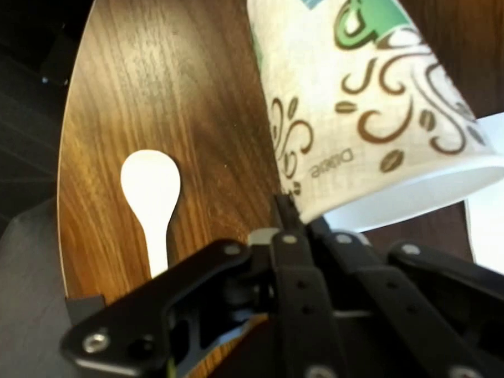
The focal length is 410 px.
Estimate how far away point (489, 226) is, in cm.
28.3
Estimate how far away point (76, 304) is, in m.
0.288
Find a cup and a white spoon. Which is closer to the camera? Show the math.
Cup: pixel (385, 155), depth ≈ 12.5 cm
White spoon: pixel (149, 169), depth ≈ 25.9 cm
Compare the depths: 12.5 < 25.9
Closer: cup
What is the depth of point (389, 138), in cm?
12.7
